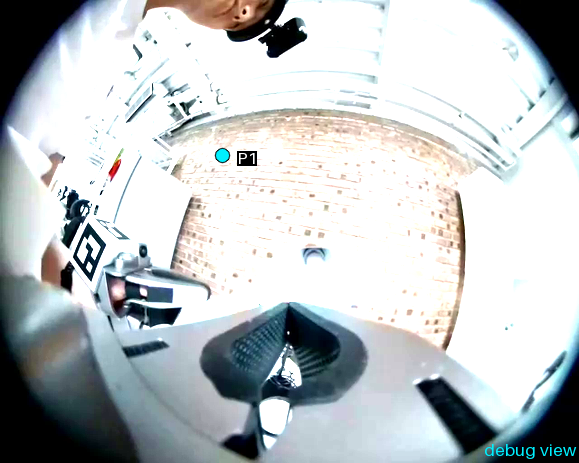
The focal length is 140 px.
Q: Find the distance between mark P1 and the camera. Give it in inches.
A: 43.2
